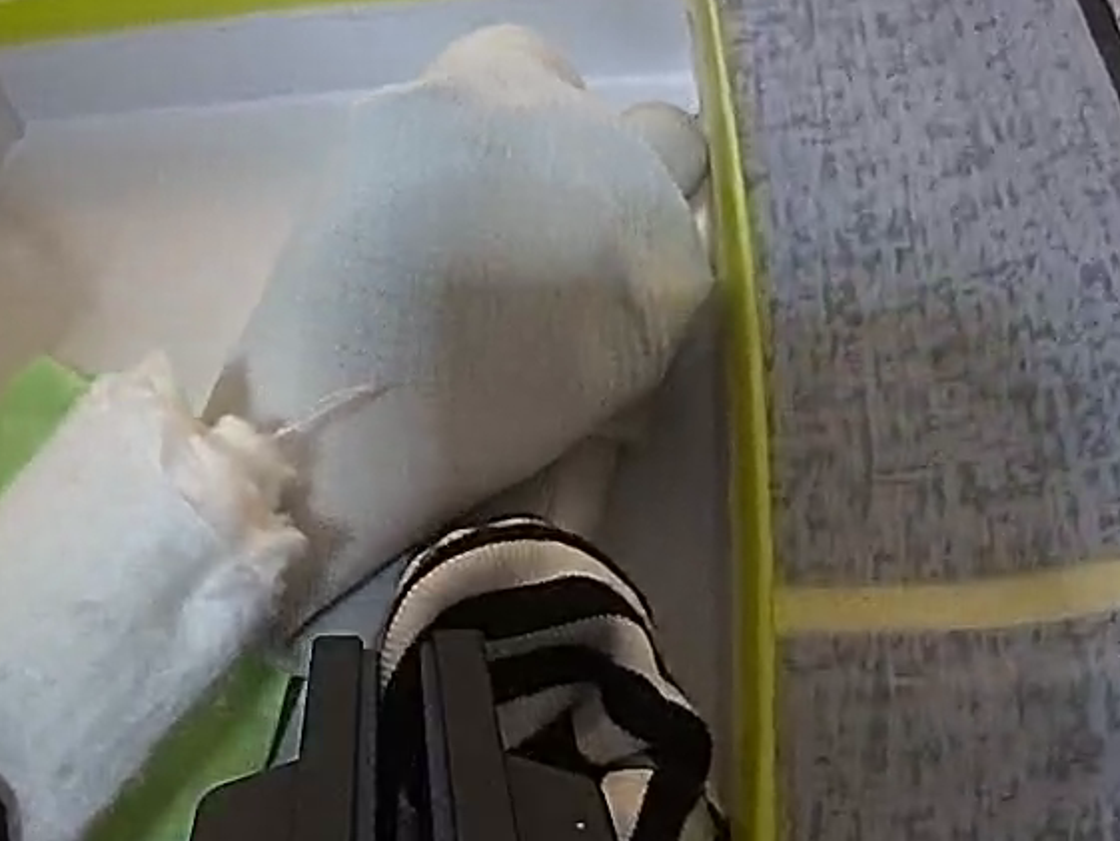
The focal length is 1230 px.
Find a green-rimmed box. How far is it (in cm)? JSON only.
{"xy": [88, 172], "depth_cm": 24.6}
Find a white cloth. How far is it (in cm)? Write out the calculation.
Location: (488, 280)
Edge pixels: (346, 134), (552, 459)
Span in the image = √((552 - 346)² + (459 - 134)²) = 385 px
True span ≈ 4.7 cm
Distance = focal length · true span / span in the image = 1230 · 4.7 / 385 = 15.0 cm
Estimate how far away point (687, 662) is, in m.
0.155
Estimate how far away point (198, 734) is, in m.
0.123
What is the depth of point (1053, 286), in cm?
17.0
